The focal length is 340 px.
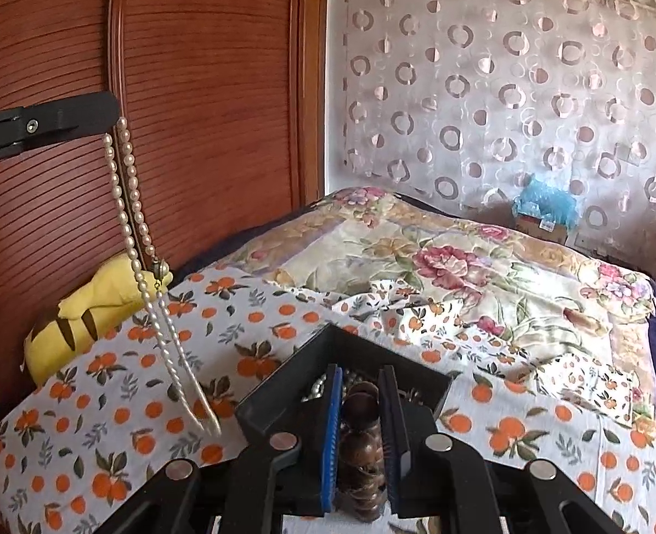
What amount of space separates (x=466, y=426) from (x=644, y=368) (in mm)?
795

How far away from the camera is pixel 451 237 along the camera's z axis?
1.20m

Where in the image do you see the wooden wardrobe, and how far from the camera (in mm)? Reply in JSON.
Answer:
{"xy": [198, 88], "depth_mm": 857}

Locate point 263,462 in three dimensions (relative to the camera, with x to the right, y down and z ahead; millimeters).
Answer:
(-16, 44, 67)

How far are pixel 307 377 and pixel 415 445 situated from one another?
0.24m

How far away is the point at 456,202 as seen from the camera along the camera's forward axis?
1960 millimetres

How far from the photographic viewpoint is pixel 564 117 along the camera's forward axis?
4.458 feet

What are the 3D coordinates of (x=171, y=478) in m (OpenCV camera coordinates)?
(-0.038, 0.047, 0.061)

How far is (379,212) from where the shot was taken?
52.85 inches

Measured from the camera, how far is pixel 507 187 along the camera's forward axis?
5.715 feet

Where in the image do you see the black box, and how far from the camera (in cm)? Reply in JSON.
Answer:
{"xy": [275, 390], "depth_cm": 26.9}

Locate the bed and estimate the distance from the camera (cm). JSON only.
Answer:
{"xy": [472, 264], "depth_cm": 105.0}

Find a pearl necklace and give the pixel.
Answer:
(143, 259)

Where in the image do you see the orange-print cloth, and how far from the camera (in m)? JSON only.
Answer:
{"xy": [116, 418], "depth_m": 0.277}

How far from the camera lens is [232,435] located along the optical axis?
0.27 metres

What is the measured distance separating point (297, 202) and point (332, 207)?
17.3cm

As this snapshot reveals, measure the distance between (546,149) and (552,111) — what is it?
0.23m

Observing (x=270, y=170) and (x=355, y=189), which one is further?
(x=355, y=189)

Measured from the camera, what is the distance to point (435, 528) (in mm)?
189

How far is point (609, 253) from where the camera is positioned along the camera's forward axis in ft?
4.69

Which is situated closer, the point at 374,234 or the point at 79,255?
the point at 79,255

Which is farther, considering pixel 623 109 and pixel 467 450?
pixel 623 109
